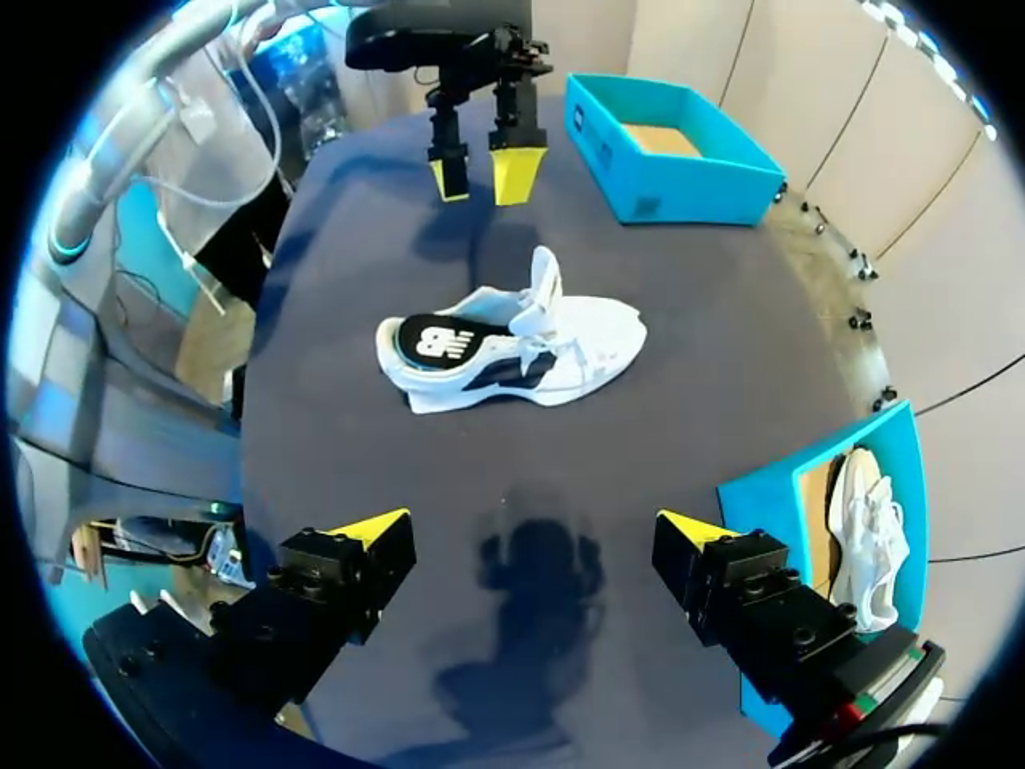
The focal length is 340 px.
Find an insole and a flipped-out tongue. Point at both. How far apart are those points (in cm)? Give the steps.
Insole: at (439, 343), depth ≈ 31.5 cm
Flipped-out tongue: at (535, 321), depth ≈ 26.1 cm
Difference across the image ≈ 9.3 cm
Depth difference = 31.5 - 26.1 = 5.4 cm
Distance = √(difference across the image² + depth difference²) = √(9.3² + 5.4²) = 10.8 cm
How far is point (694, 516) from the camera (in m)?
0.344
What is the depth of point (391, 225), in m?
0.484
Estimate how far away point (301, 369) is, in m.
0.404
